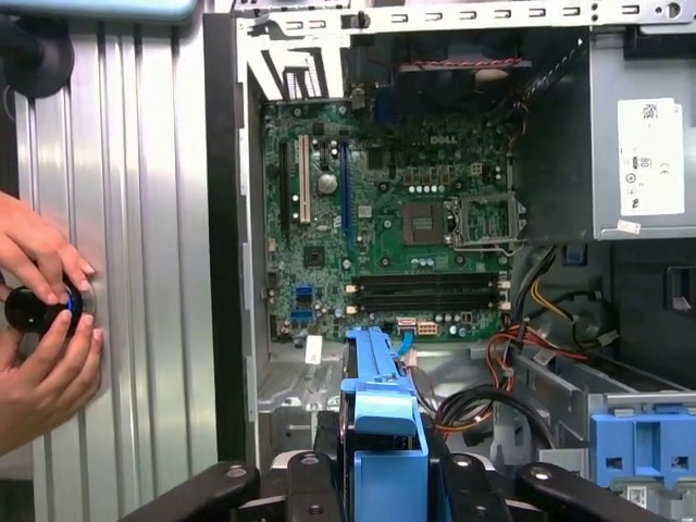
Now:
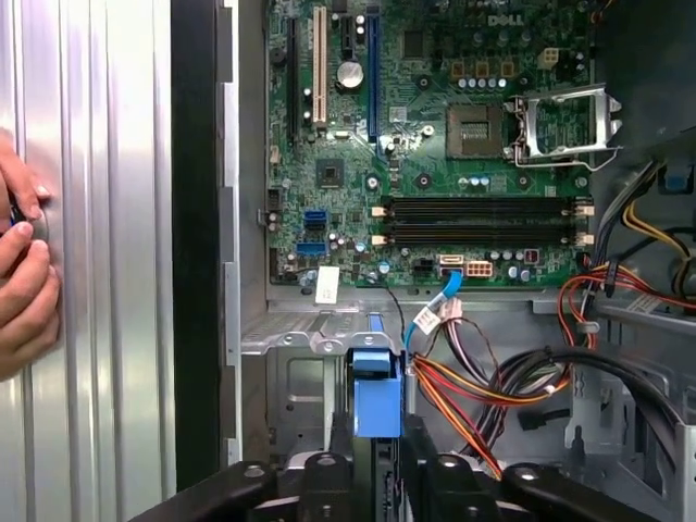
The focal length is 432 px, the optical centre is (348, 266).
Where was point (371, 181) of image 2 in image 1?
[345, 262]
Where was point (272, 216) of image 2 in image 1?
[271, 292]
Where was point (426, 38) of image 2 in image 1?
[385, 153]
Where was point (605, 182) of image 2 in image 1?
[523, 256]
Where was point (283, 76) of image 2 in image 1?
[276, 184]
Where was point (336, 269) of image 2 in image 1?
[320, 336]
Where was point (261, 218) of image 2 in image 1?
[263, 293]
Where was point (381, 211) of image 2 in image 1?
[353, 288]
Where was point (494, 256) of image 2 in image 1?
[438, 318]
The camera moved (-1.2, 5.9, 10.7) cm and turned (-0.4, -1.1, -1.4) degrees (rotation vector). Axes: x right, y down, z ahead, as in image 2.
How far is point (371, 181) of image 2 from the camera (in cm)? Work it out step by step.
Same point in image 1: (345, 262)
Lens distortion: small
With the camera's turn undone = (345, 262) rotated by (0.4, 1.1, 1.4) degrees = (353, 259)
Disparity in y = 259 − 181 = 78 px
Pixels from centre = 259 − 266 = -7 px
Depth = (focal length × move down − pixels from centre × move ahead) / disparity = (432 × 5.9 − (-7) × 10.7) / 78 = (2548.8 − (-74.9)) / 78 = 2623.7 / 78 = 33.6 cm
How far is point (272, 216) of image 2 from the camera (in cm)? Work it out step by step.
Same point in image 1: (271, 292)
Lens distortion: small
With the camera's turn undone = (271, 292) rotated by (0.4, 1.1, 1.4) degrees = (279, 287)
Disparity in y = 287 − 216 = 71 px
Pixels from centre = 287 − 266 = 21 px
Depth = (focal length × move down − pixels from centre × move ahead) / disparity = (432 × 5.9 − 21 × 10.7) / 71 = (2548.8 − 224.7) / 71 = 2324.1 / 71 = 32.7 cm
